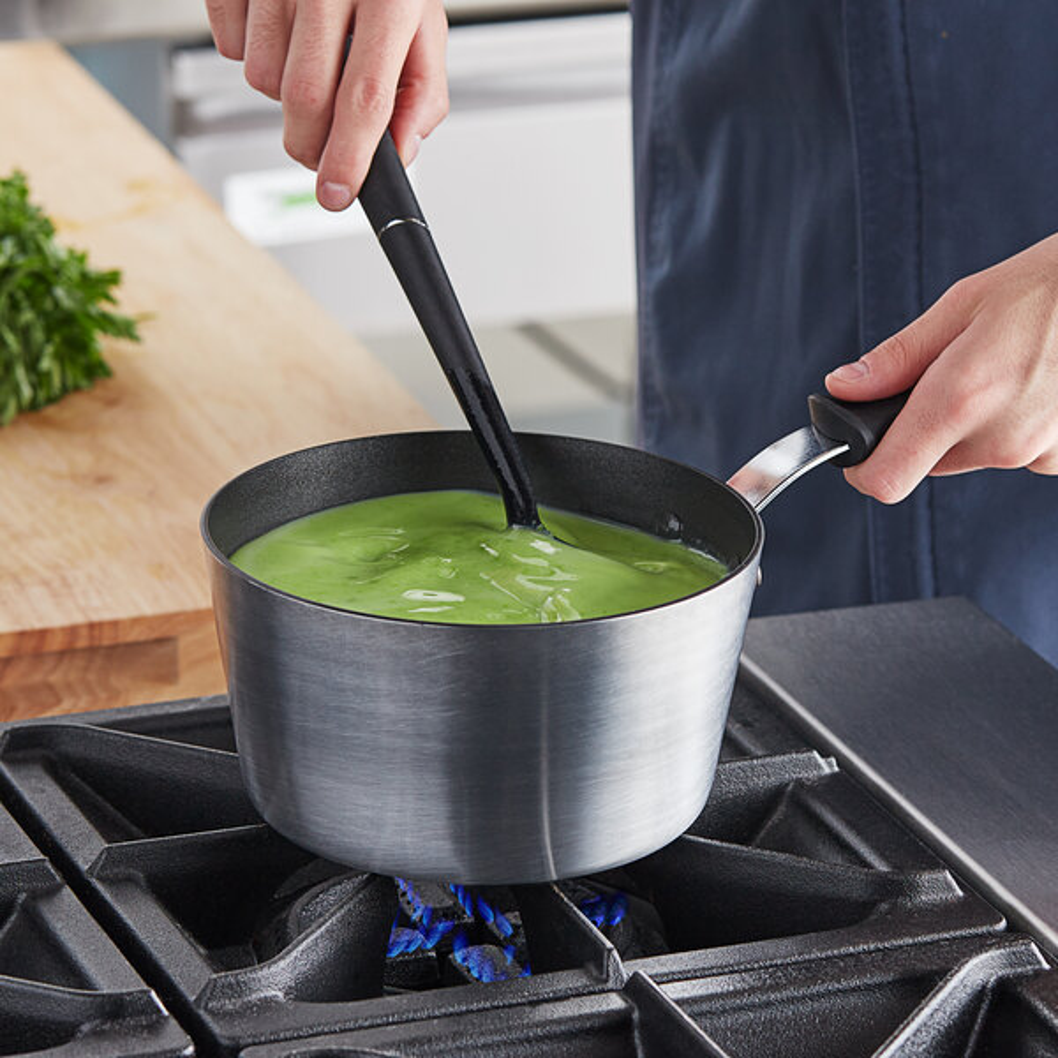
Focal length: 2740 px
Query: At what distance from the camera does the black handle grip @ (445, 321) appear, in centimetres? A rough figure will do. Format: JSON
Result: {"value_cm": 105}
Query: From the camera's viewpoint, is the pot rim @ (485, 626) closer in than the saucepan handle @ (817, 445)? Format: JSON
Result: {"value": true}
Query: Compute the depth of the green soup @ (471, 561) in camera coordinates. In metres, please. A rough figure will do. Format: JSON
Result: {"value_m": 1.00}
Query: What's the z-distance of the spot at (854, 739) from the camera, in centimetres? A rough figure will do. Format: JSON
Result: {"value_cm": 111}
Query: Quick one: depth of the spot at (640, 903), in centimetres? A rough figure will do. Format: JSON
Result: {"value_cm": 103}
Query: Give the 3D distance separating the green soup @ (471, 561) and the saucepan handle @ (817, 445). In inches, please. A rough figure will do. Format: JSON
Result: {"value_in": 6}
